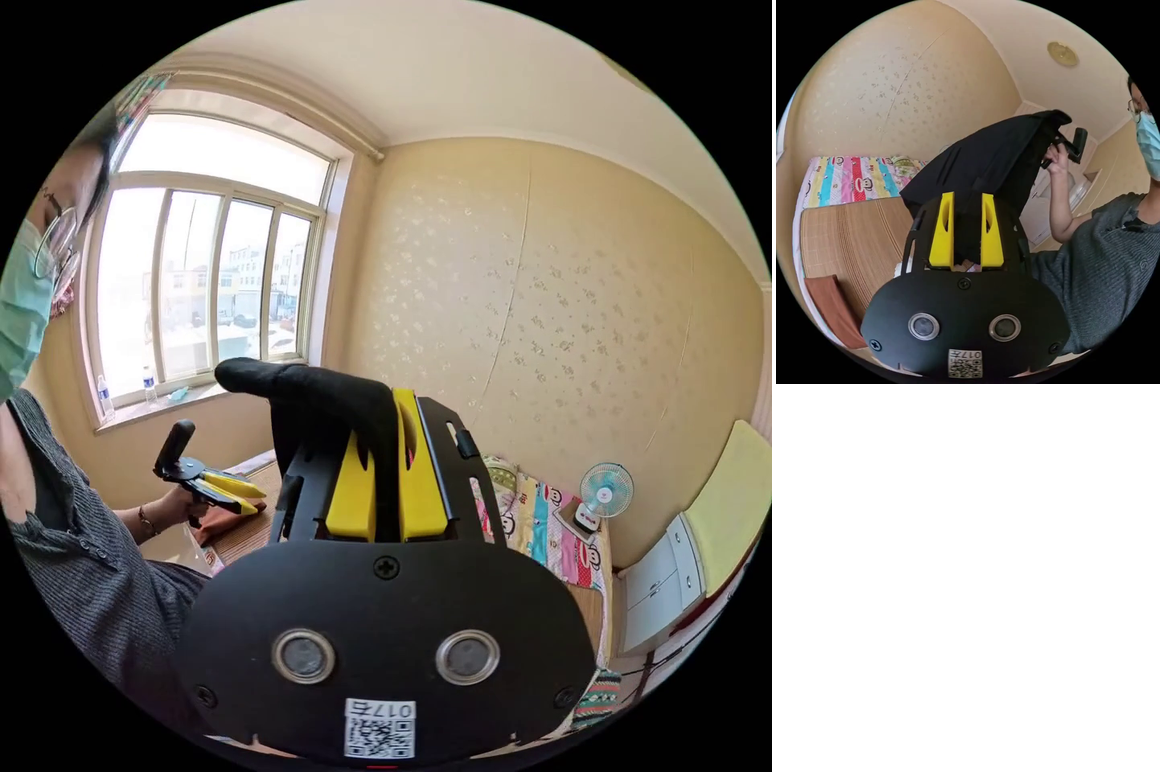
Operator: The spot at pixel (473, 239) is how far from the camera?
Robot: 1.19 m.
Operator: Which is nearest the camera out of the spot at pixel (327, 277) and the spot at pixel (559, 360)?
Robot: The spot at pixel (559, 360).
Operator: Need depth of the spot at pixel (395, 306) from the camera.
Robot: 1.61 m.
